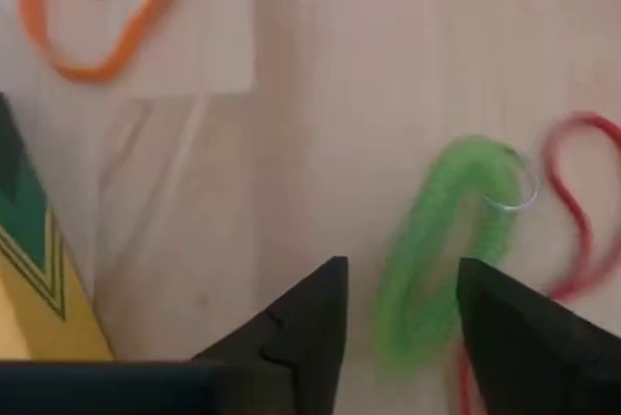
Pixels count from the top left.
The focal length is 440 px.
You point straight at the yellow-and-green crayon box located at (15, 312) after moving 8.9cm to the left and 0.2cm down.
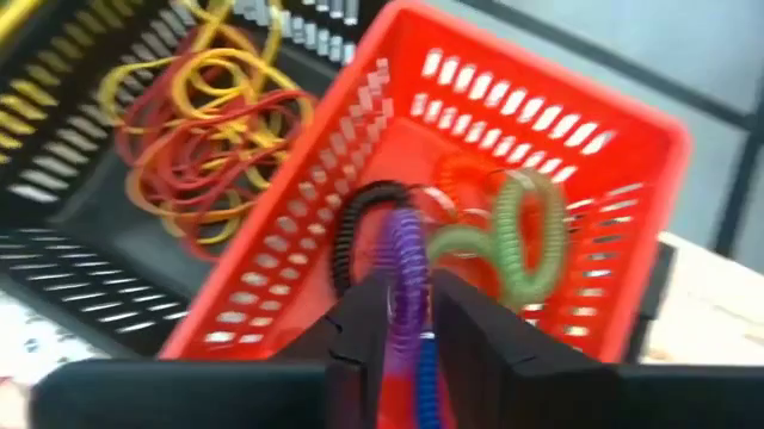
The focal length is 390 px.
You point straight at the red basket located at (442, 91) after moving 1.5cm to the right and 4.8cm up.
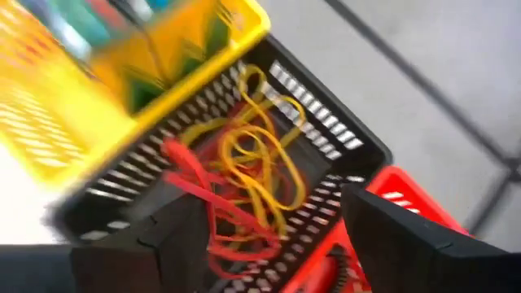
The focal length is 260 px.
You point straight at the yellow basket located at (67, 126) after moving 14.3cm to the left and 0.6cm up.
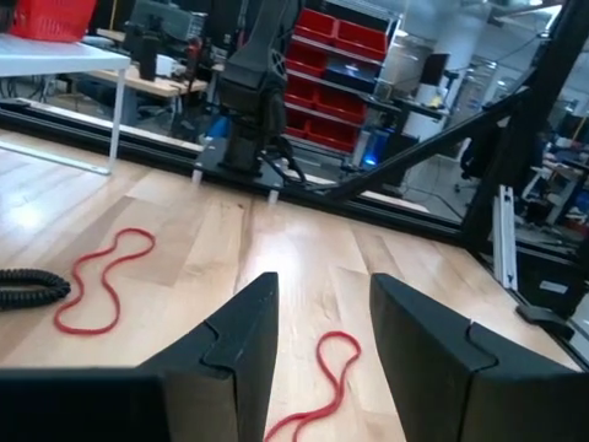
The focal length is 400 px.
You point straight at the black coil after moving 18.0cm to the left and 6.7cm down.
